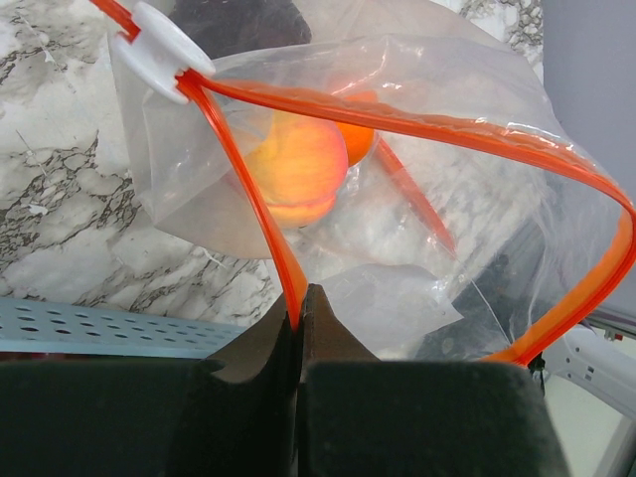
the point at <468, 298> depth value:
60 cm.
depth order the point at <238, 314> vs the point at <333, 321> - farther:
The point at <238, 314>.
the point at <311, 312> distance to camera:
11 cm.
estimated depth of the point at <81, 216>:
24 cm.
measured depth of the point at <143, 313>:
29 cm.
the point at <311, 32> z-depth:
30 cm.
the point at <143, 313> ↔ the point at <311, 32> distance:
25 cm.
